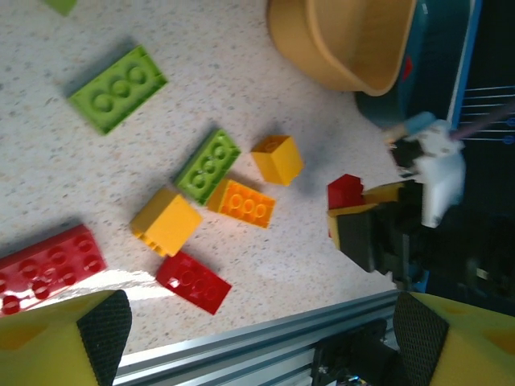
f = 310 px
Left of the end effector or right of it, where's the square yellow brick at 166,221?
left
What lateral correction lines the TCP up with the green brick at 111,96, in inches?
4.1 inches to the left
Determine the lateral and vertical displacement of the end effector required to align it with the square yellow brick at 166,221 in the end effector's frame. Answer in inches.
2.8 inches to the left, then 2.0 inches down
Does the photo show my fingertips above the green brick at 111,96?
no
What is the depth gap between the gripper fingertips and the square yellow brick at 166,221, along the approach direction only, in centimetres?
12.7 centimetres
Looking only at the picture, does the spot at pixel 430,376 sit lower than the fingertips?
yes
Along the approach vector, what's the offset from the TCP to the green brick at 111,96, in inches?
5.9 inches
